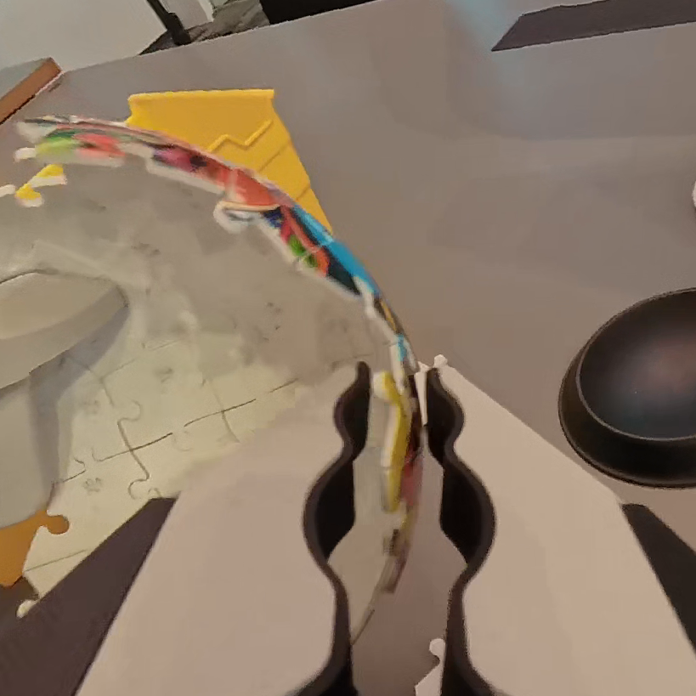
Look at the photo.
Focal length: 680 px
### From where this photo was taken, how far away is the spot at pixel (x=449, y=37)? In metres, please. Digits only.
0.611

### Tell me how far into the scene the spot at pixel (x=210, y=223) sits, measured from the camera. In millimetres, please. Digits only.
166

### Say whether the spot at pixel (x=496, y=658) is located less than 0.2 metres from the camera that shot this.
Yes

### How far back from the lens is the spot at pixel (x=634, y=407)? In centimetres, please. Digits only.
23.0

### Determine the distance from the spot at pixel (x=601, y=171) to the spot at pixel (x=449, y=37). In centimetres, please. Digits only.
30.1

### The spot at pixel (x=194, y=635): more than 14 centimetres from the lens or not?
No

